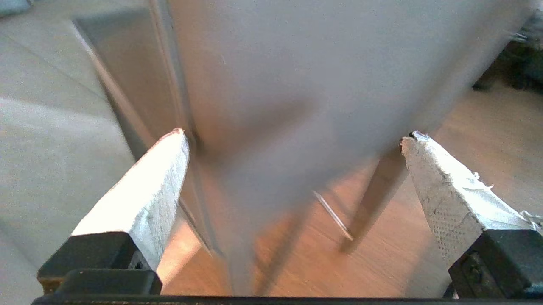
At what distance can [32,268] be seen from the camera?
0.70 m

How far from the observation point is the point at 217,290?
0.71m
